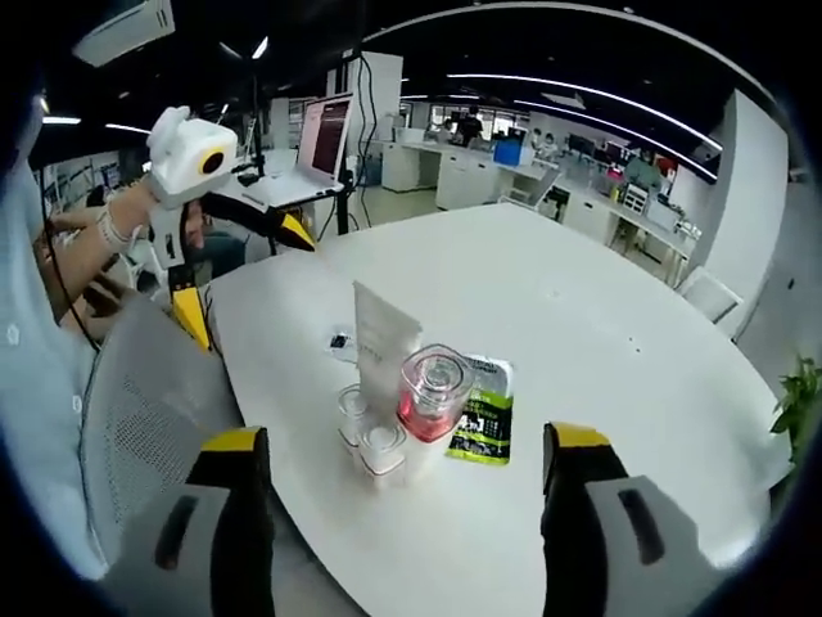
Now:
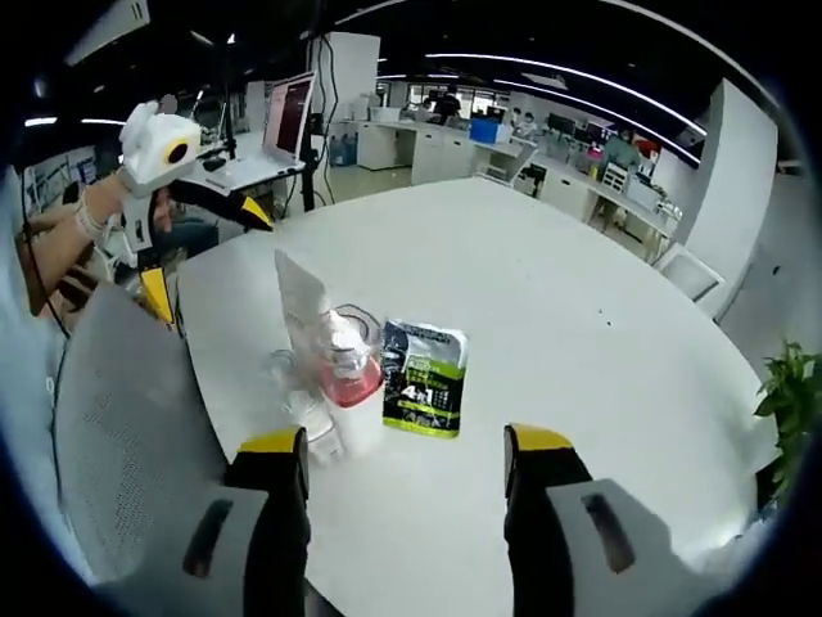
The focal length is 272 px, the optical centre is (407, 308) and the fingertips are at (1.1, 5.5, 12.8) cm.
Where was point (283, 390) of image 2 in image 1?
[360, 427]
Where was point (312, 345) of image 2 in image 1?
[397, 381]
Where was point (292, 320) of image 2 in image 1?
[366, 353]
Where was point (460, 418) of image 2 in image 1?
[510, 446]
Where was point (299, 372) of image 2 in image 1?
[377, 408]
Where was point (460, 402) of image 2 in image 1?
[509, 431]
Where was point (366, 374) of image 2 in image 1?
[450, 412]
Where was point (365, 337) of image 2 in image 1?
[457, 377]
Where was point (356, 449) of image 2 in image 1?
[413, 477]
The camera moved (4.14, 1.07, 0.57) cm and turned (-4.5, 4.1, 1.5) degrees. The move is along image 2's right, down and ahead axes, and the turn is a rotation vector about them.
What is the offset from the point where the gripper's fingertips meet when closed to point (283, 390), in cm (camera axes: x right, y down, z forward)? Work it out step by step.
Match in image 1: (360, 427)
Lens distortion: too large to triangulate
Depth by eye ≈ 15.9 cm
Right of the camera ≈ -8.2 cm
Down from the camera ≈ 5.4 cm
Offset = (right, down, depth) − fingertips = (-8.2, 5.4, 15.9) − (1.1, 5.5, 12.8) = (-9.3, -0.1, 3.1) cm
Is that point where the fingertips would close? no
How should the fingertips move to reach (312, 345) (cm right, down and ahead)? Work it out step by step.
Match in image 1: (397, 381)
Lens distortion: too large to triangulate
Depth by eye ≈ 17.4 cm
Right of the camera ≈ -6.4 cm
Down from the camera ≈ 2.5 cm
Offset = (right, down, depth) − fingertips = (-6.4, 2.5, 17.4) − (1.1, 5.5, 12.8) = (-7.5, -3.0, 4.6) cm
Is that point where the fingertips would close? no
